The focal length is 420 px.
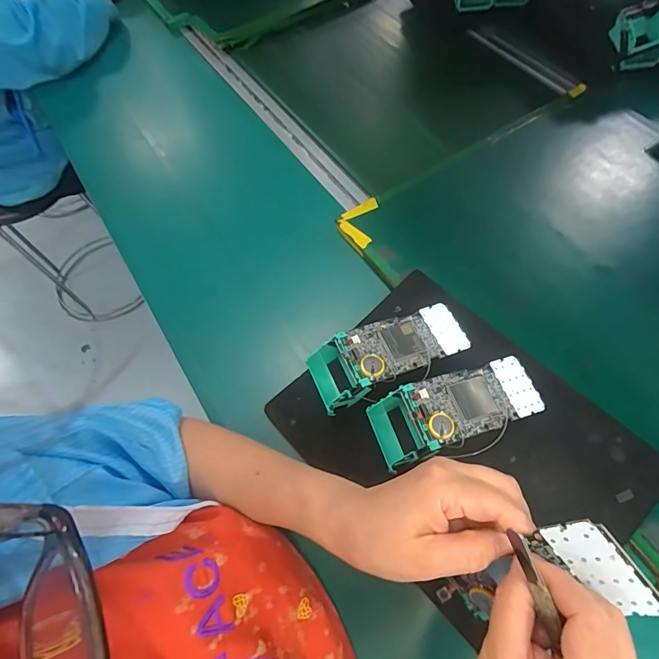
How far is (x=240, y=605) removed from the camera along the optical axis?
27.3cm

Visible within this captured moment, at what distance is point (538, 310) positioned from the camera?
0.474 meters

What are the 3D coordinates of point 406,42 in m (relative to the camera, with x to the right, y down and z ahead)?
(0.190, -0.674, 1.015)

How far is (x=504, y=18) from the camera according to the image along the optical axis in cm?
85.8

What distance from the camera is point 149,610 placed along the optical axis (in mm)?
233

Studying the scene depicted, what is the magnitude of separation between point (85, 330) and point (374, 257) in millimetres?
1325

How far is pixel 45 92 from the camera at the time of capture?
3.022 feet

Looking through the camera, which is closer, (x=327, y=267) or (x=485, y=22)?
(x=485, y=22)

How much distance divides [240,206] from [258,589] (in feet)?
3.556

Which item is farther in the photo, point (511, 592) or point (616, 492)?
point (616, 492)

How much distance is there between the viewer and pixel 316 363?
1.556 ft

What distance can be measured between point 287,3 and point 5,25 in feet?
1.602

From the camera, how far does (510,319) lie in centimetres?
47.0

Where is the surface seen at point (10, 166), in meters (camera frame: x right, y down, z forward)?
(-0.709, -0.364, 1.073)

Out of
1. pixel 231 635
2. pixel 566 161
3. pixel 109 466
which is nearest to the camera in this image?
pixel 231 635

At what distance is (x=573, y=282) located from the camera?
0.492m

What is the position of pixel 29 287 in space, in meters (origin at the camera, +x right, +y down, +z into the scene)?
(-0.890, -0.120, 1.400)

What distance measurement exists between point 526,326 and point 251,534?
360mm

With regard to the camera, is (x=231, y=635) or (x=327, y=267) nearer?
(x=231, y=635)

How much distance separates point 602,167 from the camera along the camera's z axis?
599 millimetres

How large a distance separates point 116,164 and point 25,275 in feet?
1.704

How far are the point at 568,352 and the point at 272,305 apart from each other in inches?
44.28

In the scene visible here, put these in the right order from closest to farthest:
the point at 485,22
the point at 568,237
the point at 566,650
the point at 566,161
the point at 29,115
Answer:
the point at 566,650, the point at 568,237, the point at 566,161, the point at 485,22, the point at 29,115
